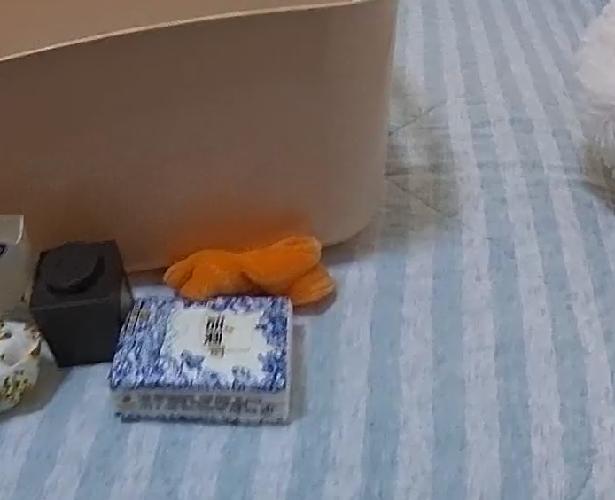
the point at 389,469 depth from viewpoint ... 8 in.
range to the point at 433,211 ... 12 in.
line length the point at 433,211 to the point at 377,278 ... 2 in.
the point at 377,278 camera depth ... 11 in.
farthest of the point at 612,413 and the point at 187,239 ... The point at 187,239.
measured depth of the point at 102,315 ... 9 in.
